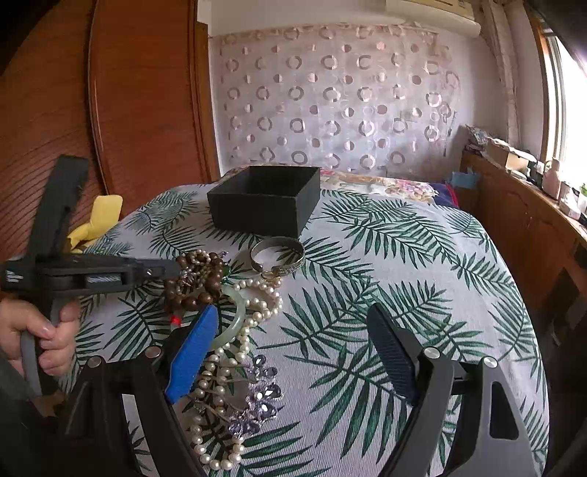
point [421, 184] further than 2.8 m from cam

No

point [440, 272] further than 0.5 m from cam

No

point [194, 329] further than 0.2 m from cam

No

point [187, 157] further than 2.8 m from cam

No

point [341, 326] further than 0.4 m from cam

No

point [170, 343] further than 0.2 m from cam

No

